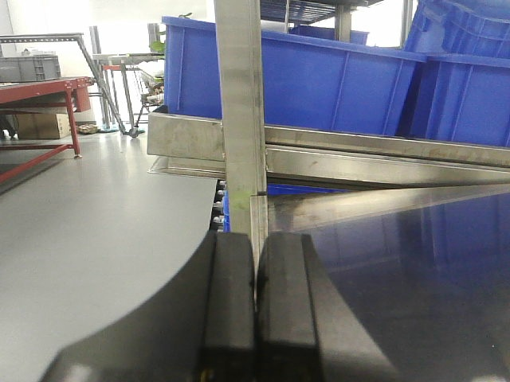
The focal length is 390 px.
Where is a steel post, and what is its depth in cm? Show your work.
Pixel: (240, 119)
Endpoints: (223, 118), (263, 116)
Apparent span = sqrt((263 - 223)^2 + (118 - 116)^2) = 40 px
Physical span ≈ 5.9 cm
Distance = focal length * physical span / apparent span = 390 * 5.9 / 40 = 57.5 cm
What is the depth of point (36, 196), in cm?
264.2
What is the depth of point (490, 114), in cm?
67.6
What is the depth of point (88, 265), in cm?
172.4
